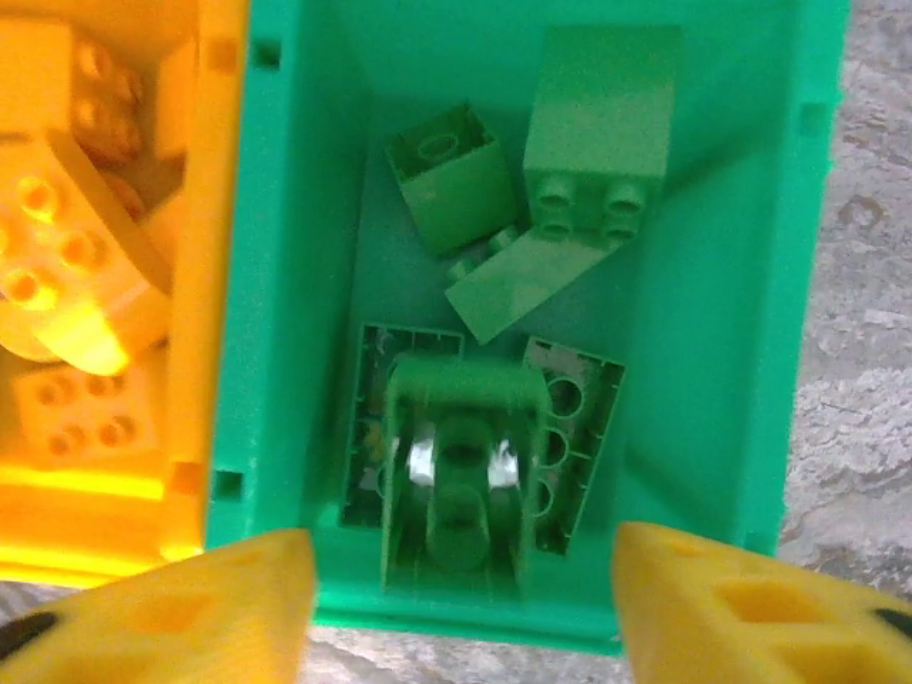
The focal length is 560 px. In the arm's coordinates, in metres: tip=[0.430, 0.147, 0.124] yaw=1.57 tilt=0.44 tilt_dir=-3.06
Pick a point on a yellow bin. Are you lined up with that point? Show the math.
Yellow bin: at (221, 171)
Spot straight below the gripper: (469, 490)
Offset right in the picture: about -0.049 m
Offset up in the picture: about 0.072 m
Picture right, in the arm's axes = (cos(yaw), sin(yaw)) = (cos(1.57), sin(1.57)) = (0.001, 1.000)
Picture up, in the arm's axes = (-sin(yaw), cos(yaw)) = (-1.000, 0.001)
Move = offset right * picture right + offset up * picture up = -0.049 * (0.001, 1.000) + 0.072 * (-1.000, 0.001) = (-0.072, -0.049) m
New position = tip + move = (0.430, 0.147) + (-0.072, -0.049) = (0.358, 0.098) m
Distance to move = sqrt((-0.072)^2 + (-0.049)^2) = 0.087 m
Lined up (within 0.02 m)? 0.087 >= 0.02, so no
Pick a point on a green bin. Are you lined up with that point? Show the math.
Green bin: at (278, 285)
Spot straight below the gripper: (469, 490)
Offset right in the picture: about -0.039 m
Offset up in the picture: about 0.048 m
Picture right, in the arm's axes = (cos(yaw), sin(yaw)) = (cos(1.57), sin(1.57)) = (0.001, 1.000)
Picture up, in the arm's axes = (-sin(yaw), cos(yaw)) = (-1.000, 0.001)
Move = offset right * picture right + offset up * picture up = -0.039 * (0.001, 1.000) + 0.048 * (-1.000, 0.001) = (-0.048, -0.039) m
New position = tip + move = (0.430, 0.147) + (-0.048, -0.039) = (0.382, 0.108) m
Distance to move = sqrt((-0.048)^2 + (-0.039)^2) = 0.062 m
Lined up (within 0.02 m)? 0.062 >= 0.02, so no
